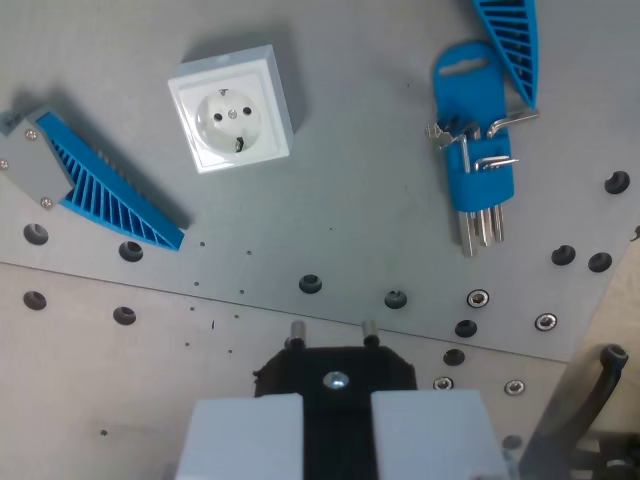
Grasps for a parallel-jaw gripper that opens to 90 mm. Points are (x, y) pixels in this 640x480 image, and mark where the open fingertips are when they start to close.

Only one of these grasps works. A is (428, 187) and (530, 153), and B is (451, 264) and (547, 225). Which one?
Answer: A

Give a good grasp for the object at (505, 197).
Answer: [[431, 189], [527, 154]]

